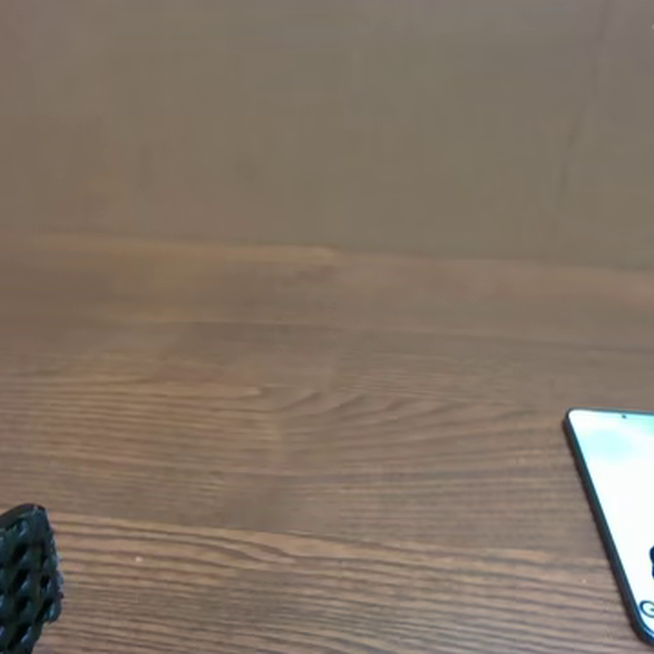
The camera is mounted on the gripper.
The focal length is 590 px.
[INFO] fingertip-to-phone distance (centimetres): 31.2
